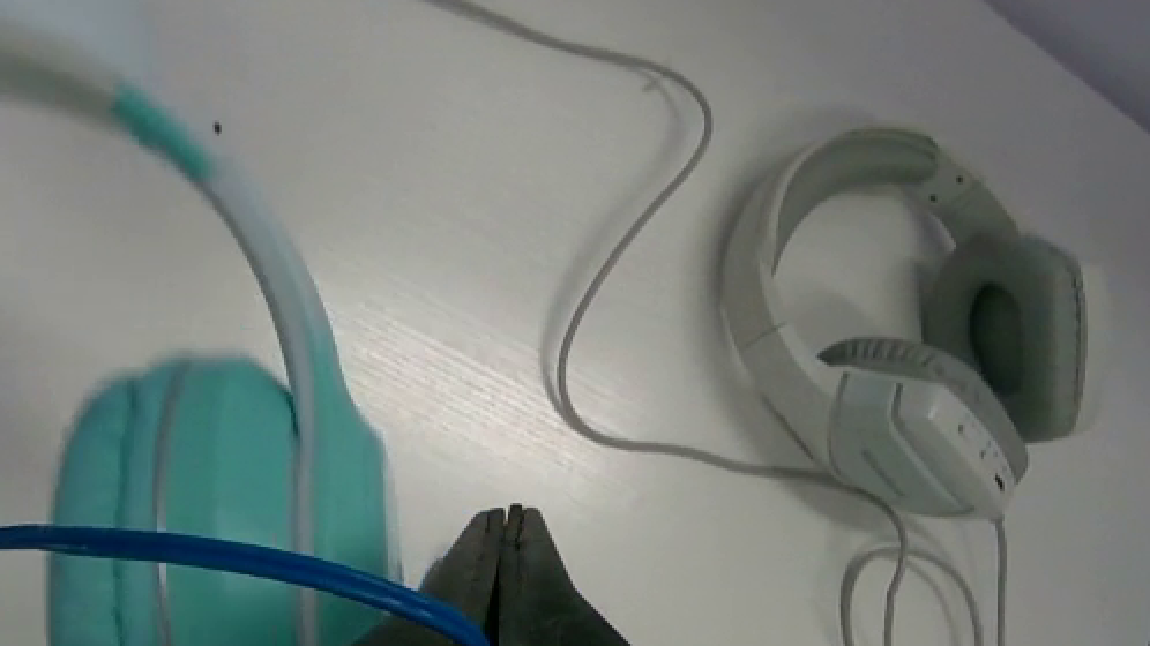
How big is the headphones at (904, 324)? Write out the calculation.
Actual span ≈ 19.9 cm
Edge pixels: (748, 201), (1048, 438)
Span in pixels = √((1048 − 748)² + (438 − 201)²) = 382 px
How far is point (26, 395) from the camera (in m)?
0.357
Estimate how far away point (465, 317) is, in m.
0.429
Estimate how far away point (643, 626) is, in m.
0.447
